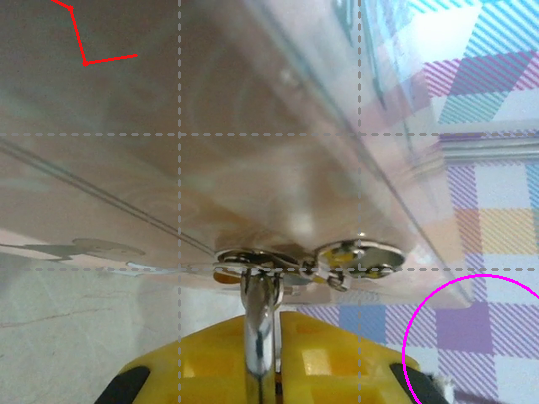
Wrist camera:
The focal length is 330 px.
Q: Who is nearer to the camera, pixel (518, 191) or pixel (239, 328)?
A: pixel (239, 328)
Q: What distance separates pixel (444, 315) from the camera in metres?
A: 0.605 m
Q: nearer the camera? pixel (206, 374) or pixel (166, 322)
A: pixel (206, 374)
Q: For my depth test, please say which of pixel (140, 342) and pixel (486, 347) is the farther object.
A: pixel (486, 347)
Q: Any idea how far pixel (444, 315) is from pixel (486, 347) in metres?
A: 0.080 m
